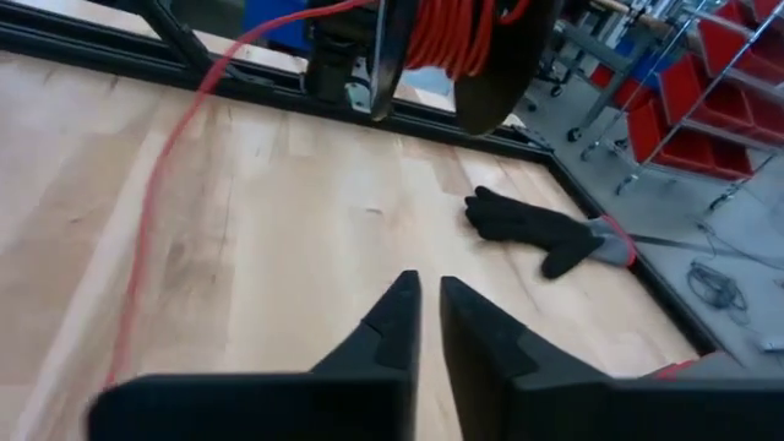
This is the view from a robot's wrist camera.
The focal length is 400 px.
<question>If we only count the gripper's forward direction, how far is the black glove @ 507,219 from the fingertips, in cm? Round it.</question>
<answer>The black glove @ 507,219 is 32 cm ahead.</answer>
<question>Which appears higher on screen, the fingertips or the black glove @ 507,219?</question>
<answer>In the picture, the black glove @ 507,219 appears higher than the fingertips.</answer>
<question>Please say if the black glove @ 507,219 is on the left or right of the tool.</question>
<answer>My answer: right.</answer>
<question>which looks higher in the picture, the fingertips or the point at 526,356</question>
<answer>The fingertips are higher in the picture.</answer>
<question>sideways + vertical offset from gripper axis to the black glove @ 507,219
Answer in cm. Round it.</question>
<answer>Move 11 cm to the right and 10 cm down.</answer>
